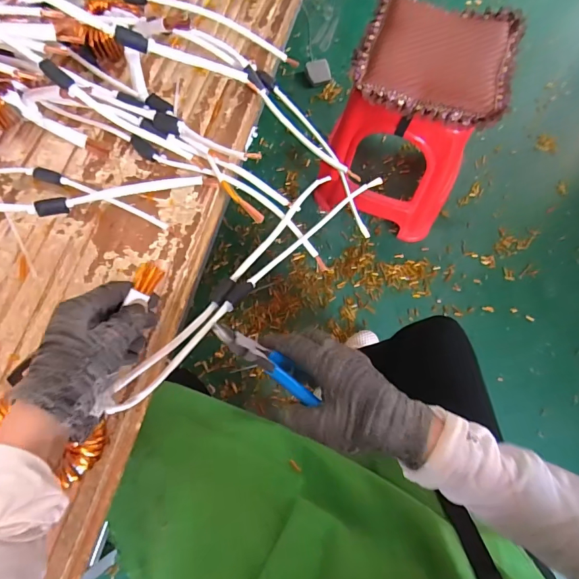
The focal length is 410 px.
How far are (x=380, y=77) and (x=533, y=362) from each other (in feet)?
2.816

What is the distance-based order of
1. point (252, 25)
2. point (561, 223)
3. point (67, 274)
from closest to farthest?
point (67, 274) < point (252, 25) < point (561, 223)

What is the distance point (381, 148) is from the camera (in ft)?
4.547

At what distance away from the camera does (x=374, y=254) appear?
4.051 ft

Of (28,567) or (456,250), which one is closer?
(28,567)

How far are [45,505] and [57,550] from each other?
134 millimetres

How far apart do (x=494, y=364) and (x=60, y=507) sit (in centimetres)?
114.1

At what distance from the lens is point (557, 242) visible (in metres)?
1.287

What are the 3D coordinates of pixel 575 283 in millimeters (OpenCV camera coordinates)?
(902, -21, 1296)

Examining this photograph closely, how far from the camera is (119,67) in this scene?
541 millimetres

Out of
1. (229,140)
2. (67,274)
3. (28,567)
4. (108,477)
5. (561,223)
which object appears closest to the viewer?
(28,567)

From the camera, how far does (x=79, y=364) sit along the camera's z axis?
0.294m

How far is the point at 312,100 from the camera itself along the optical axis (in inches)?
56.78

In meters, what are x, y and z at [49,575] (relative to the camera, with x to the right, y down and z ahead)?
(-0.205, 0.244, 0.356)

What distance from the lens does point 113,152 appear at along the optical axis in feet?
1.635

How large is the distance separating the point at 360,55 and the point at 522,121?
2.752 ft

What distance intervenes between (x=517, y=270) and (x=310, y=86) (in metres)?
0.907

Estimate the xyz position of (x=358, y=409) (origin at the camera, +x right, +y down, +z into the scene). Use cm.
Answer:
(5.2, 9.0, 31.0)

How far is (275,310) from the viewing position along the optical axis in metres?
1.181

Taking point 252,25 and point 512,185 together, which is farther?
point 512,185

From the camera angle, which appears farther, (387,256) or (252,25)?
(387,256)

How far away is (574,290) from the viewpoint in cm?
130.2

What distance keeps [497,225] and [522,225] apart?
0.080 metres
